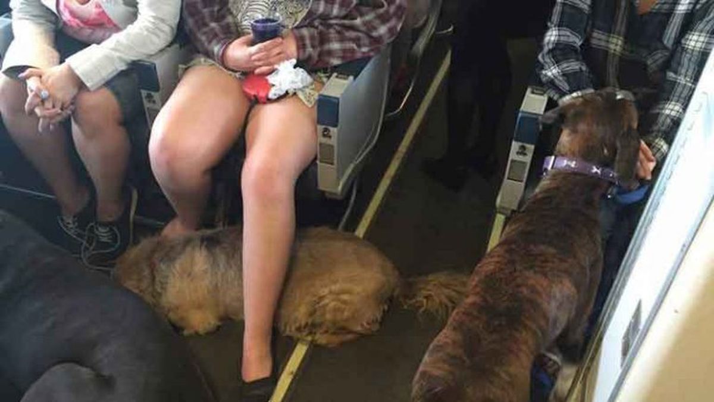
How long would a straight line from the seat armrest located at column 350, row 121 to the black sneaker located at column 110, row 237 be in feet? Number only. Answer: 2.0
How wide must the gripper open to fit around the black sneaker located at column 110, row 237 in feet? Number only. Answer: 0.3
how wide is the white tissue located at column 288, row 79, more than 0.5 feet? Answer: no
